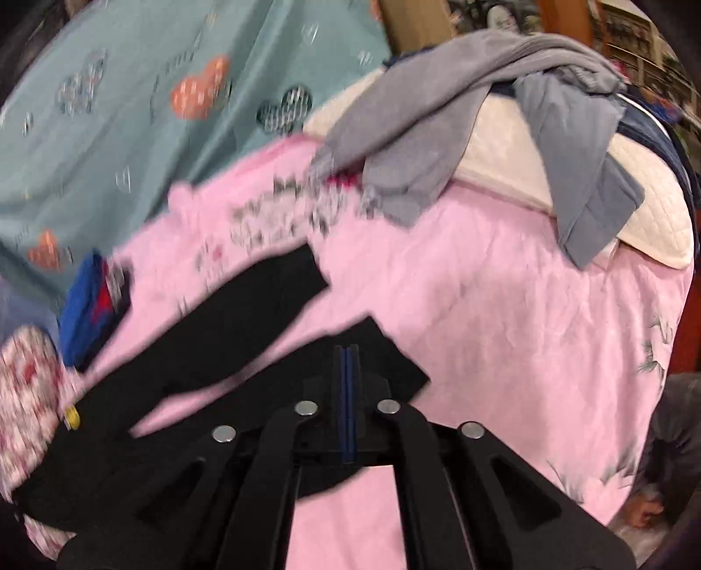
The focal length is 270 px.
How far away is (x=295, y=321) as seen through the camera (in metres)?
0.276

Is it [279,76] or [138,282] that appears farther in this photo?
[279,76]

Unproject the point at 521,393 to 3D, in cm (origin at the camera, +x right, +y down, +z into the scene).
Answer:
(13.3, 8.3, 16.3)

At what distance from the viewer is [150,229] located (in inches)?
19.21

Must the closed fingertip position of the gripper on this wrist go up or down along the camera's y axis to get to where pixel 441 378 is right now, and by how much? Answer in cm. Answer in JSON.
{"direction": "down", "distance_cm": 3.8}

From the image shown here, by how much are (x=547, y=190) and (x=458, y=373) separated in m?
0.243

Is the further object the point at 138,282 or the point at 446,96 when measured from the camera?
the point at 138,282

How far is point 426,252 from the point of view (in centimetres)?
29.3

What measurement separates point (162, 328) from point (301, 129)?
1.595 feet

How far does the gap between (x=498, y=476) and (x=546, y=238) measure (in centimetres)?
29.2

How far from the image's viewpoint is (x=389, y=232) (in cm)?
32.7

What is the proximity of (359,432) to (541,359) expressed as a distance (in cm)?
18.7

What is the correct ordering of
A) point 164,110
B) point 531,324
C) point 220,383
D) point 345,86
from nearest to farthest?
point 531,324, point 220,383, point 164,110, point 345,86

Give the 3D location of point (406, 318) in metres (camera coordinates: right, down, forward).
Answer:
(0.055, 0.031, 0.246)

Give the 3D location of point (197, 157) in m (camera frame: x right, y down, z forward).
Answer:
(-0.335, -0.285, 0.485)

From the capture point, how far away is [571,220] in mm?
210

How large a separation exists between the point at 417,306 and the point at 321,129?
1.323 ft

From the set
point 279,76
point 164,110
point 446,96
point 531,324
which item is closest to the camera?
point 531,324

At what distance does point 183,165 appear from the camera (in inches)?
18.69

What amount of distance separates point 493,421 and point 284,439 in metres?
0.167

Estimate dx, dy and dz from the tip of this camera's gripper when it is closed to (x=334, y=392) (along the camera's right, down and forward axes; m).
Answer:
(-0.005, 0.001, -0.040)

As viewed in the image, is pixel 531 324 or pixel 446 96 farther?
pixel 446 96

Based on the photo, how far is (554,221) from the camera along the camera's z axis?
257mm

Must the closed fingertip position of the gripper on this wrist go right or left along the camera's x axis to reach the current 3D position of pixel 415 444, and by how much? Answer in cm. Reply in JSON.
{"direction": "right", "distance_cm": 1.7}

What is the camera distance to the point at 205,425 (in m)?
0.226

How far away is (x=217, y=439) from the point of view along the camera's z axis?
6.2 centimetres

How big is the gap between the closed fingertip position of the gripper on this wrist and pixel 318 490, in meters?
0.130
